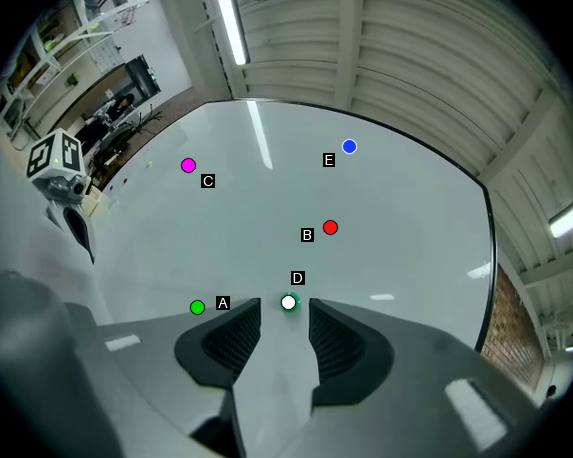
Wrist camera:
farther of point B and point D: point B
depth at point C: 24.8 centimeters
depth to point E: 21.6 centimeters
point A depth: 12.5 centimeters
